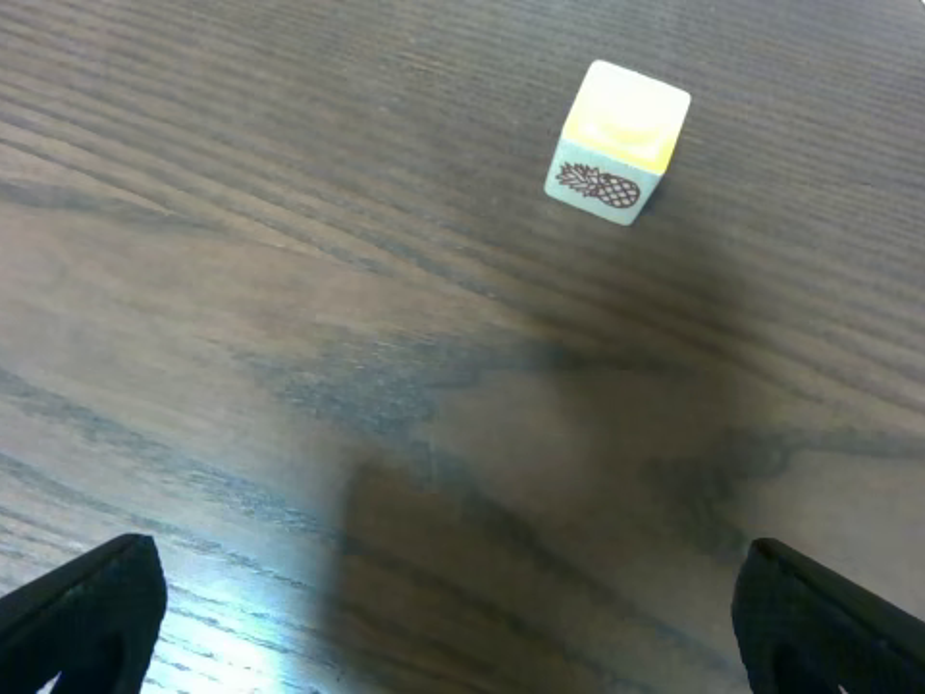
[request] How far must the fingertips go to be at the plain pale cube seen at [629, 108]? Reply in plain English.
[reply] Distance is 135 mm.
